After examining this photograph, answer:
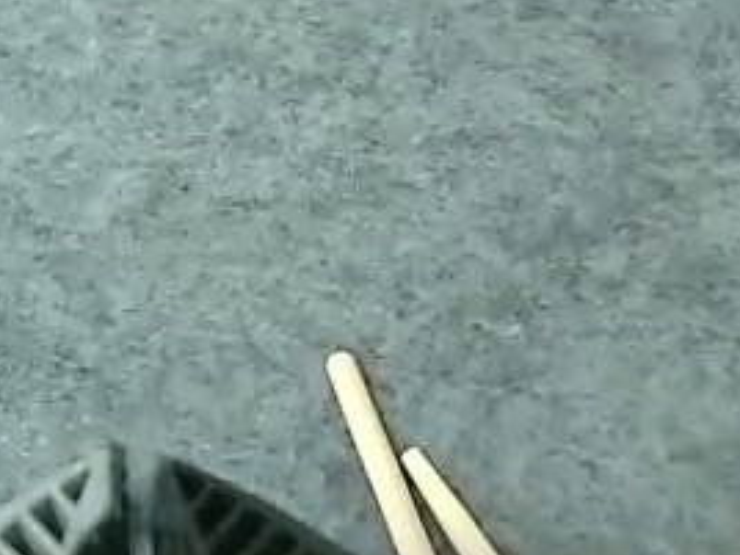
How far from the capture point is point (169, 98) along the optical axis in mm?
264

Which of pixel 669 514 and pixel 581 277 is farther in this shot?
pixel 581 277

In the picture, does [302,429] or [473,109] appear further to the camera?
[473,109]

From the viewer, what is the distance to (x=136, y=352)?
0.760 ft

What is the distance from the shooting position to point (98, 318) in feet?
0.771

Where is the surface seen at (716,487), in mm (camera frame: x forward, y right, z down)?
(221, 59, 36)

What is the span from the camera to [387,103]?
26.3 cm

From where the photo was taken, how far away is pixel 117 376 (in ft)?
0.751

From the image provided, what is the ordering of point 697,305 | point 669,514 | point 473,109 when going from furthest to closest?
point 473,109 > point 697,305 > point 669,514

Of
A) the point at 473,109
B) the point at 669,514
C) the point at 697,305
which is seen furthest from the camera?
the point at 473,109

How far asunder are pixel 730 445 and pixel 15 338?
0.131 m

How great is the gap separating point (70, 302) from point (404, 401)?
0.067 metres

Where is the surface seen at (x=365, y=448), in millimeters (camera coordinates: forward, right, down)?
(219, -1, 30)

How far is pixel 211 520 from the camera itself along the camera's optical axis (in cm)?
12.3

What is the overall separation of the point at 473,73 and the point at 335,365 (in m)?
0.077

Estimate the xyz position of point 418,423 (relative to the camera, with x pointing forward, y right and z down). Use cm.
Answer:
(22.6, 0.9, 2.6)

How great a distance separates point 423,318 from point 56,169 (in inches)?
3.24

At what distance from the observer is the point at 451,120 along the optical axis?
261mm

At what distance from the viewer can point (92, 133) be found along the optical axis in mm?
258

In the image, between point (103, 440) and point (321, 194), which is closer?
point (103, 440)

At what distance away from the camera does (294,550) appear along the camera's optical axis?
0.115m
